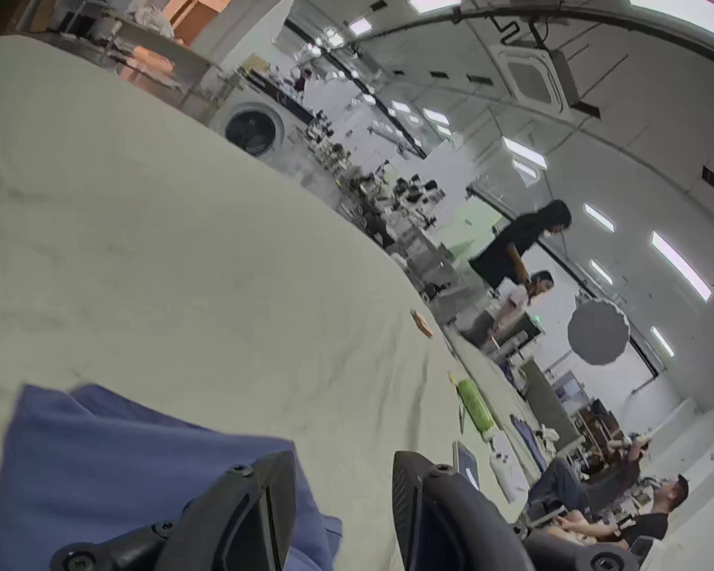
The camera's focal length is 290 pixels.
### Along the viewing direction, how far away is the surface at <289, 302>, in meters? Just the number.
0.432

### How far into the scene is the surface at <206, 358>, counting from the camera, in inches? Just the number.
9.7

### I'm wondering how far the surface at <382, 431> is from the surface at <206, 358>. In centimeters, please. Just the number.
25.7

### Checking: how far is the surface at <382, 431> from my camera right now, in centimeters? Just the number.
36.9

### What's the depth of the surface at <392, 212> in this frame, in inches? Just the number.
209.8

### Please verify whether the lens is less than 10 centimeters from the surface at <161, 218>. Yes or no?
No.

